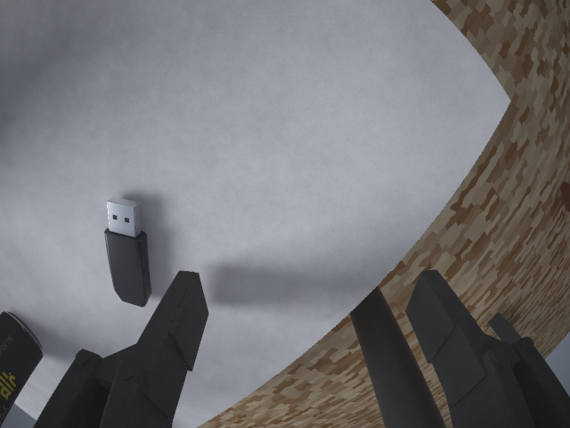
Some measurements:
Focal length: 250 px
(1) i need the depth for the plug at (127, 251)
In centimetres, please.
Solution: 7.9
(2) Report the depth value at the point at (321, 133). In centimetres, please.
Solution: 7.4
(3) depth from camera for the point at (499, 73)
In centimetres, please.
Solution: 57.4
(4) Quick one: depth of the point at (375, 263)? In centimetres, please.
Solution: 9.2
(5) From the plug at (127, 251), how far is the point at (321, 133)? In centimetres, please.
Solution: 7.8
